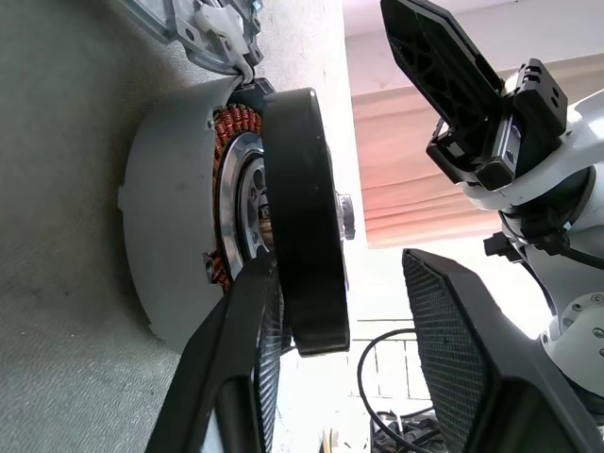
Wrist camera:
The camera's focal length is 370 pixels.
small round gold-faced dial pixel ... small round gold-faced dial not found
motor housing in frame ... yes
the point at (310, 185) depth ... 3.5 inches
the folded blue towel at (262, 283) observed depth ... no folded blue towel in this image
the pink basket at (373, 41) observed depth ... not in view
